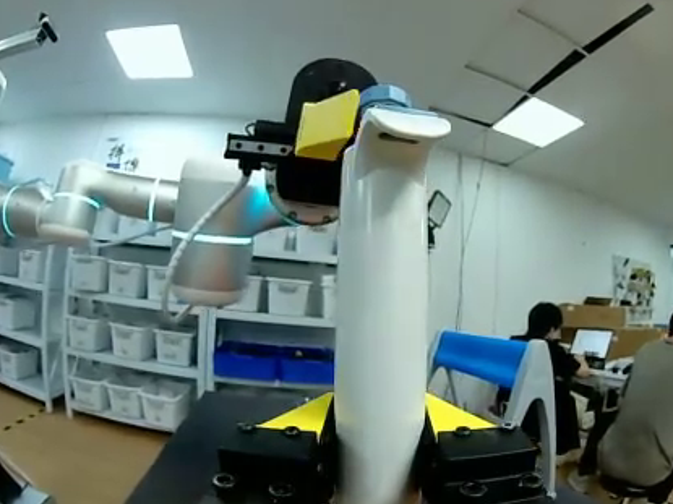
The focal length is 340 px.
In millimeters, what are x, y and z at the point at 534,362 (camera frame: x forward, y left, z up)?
(372, -253, -141)

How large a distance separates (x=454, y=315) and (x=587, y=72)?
90.38 inches

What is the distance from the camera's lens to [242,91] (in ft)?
8.172

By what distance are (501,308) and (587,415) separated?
4.617 feet

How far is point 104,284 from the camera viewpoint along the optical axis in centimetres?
202.3

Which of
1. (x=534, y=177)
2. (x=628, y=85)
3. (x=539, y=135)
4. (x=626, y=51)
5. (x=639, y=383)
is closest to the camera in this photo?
(x=639, y=383)

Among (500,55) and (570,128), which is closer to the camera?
(500,55)

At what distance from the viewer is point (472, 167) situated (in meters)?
3.168

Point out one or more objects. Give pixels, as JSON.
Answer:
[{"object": "pipette", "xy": [383, 302]}]

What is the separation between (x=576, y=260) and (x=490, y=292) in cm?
136.2

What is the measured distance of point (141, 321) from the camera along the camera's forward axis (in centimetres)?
236.6

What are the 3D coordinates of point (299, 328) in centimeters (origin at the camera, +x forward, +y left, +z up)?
(268.5, 30.5, -60.2)

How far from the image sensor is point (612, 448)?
2.891 feet

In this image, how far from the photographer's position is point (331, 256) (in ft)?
7.517

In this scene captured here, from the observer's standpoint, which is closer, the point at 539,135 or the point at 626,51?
the point at 626,51

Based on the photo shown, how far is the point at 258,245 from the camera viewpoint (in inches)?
90.18

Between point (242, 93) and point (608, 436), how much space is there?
10.614 ft

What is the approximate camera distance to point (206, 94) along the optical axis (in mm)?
2524
